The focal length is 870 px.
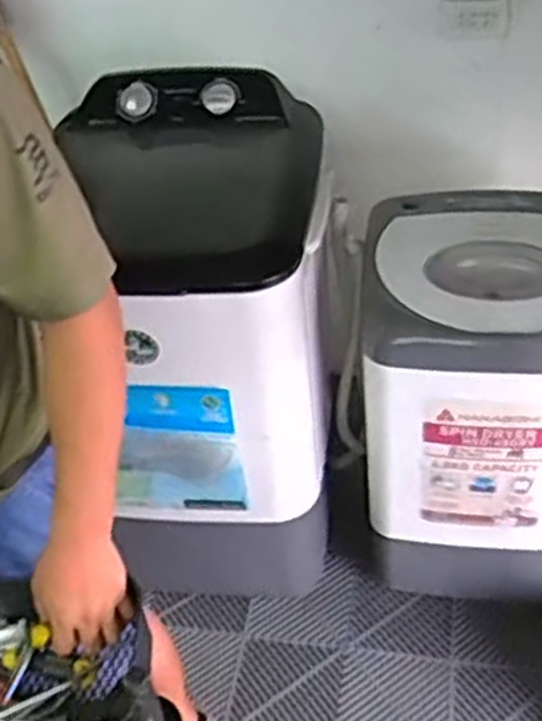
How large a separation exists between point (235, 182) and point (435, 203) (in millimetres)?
345

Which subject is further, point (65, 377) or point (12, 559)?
point (12, 559)

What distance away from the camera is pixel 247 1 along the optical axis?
5.438ft

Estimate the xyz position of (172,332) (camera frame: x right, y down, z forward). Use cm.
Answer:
(-14.3, -4.2, 126.5)

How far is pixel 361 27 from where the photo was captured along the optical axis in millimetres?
1654

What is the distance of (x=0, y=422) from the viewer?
0.93 metres

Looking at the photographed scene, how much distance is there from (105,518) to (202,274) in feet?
1.47

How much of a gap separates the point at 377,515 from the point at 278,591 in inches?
11.29

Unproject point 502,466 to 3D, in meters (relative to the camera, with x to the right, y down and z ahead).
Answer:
(0.376, 0.171, 1.427)

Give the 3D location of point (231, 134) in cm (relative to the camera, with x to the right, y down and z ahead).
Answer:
(-6.7, -38.9, 148.6)

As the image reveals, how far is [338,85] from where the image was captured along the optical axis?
71.89 inches

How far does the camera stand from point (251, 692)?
164.9 centimetres

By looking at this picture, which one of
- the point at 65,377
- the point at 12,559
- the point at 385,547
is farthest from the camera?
the point at 385,547

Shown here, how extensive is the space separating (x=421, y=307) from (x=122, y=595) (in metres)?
0.65

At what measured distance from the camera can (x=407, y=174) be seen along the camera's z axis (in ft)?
6.54

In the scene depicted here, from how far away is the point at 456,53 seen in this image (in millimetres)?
1648

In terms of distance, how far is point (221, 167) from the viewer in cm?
149.4

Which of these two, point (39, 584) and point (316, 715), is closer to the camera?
point (39, 584)

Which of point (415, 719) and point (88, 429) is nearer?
point (88, 429)

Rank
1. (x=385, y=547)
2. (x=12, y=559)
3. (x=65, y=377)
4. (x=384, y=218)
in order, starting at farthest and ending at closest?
(x=385, y=547) → (x=384, y=218) → (x=12, y=559) → (x=65, y=377)

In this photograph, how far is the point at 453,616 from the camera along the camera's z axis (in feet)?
5.50

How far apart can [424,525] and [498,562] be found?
0.15 metres

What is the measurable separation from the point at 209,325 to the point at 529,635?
0.86m
